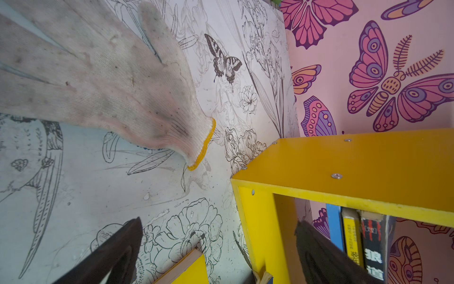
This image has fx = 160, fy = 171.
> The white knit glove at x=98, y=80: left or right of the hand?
Left
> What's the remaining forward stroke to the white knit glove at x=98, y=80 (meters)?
About 0.079 meters
